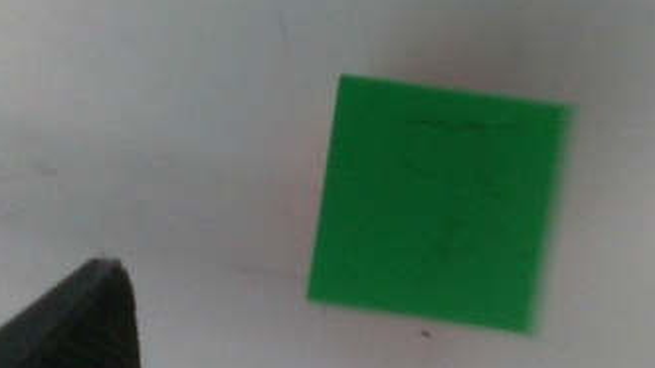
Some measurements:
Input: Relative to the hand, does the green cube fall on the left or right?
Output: right
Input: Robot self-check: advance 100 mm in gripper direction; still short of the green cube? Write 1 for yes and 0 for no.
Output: 0
